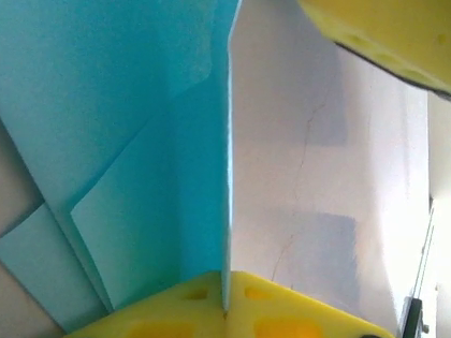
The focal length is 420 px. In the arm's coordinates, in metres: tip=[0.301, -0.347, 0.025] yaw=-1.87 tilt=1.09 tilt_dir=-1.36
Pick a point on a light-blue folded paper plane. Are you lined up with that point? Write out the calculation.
Light-blue folded paper plane: at (121, 73)
Spot straight below the gripper: (199, 288)
Gap right in the image ≈ -0.024 m
Gap up in the image ≈ 0.047 m
Image right, in the arm's axes = (cos(yaw), sin(yaw)) = (cos(-1.87), sin(-1.87)) = (-0.295, -0.956)
Image up, in the arm's axes = (-sin(yaw), cos(yaw)) = (0.956, -0.295)
Move = gap right × image right + gap up × image up = -0.024 × (-0.295, -0.956) + 0.047 × (0.956, -0.295) = (0.052, 0.009) m
New position = tip + move = (0.301, -0.347) + (0.052, 0.009) = (0.353, -0.338) m
Distance to move = √(0.052² + 0.009²) = 0.053 m
Lined up (within 0.02 m)? 0.053 ≥ 0.02, so no
